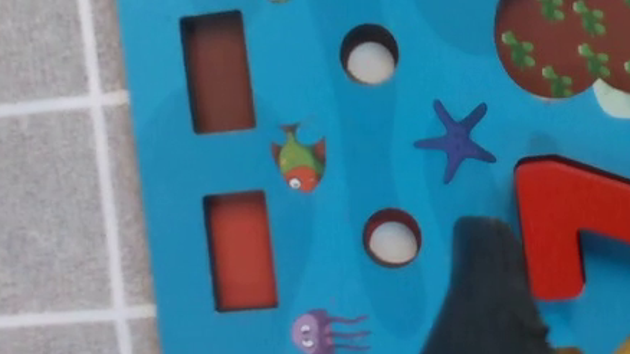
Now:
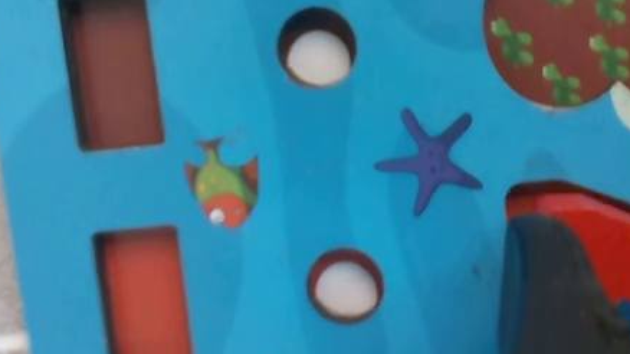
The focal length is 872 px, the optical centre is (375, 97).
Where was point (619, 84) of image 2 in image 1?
[600, 80]
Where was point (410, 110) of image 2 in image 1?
[440, 101]
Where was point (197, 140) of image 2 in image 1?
[280, 125]
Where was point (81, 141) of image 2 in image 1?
[195, 126]
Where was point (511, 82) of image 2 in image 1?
[517, 80]
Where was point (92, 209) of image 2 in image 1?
[202, 178]
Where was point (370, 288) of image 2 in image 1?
[411, 241]
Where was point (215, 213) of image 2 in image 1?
[293, 181]
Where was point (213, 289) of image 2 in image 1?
[291, 240]
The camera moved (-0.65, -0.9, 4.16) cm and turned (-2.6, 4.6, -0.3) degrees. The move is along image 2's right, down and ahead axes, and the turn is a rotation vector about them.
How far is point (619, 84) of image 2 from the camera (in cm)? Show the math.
Same point in image 1: (600, 80)
Lens distortion: small
Corrected for the turn = (600, 80) rotated by (2.6, -4.6, 0.3) degrees = (527, 42)
Parallax in x = 527 − 619 = -92 px
Pixels from centre = 527 − 375 = 152 px
Depth = (focal length × move right − pixels from centre × move ahead) / parallax = (872 × (-0.65) − 152 × 4.16) / (-92) = (-566.8 − 632.32) / (-92) = -1199.12 / (-92) = 13.0 cm
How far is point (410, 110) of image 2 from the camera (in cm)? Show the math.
Same point in image 1: (440, 101)
Lens distortion: small
Corrected for the turn = (440, 101) rotated by (2.6, -4.6, 0.3) degrees = (370, 62)
Parallax in y = 62 − 110 = -48 px
Pixels from centre = 62 − 97 = -35 px
Depth = (focal length × move down − pixels from centre × move ahead) / parallax = (872 × (-0.9) − (-35) × 4.16) / (-48) = (-784.8 − (-145.6)) / (-48) = -639.2 / (-48) = 13.3 cm
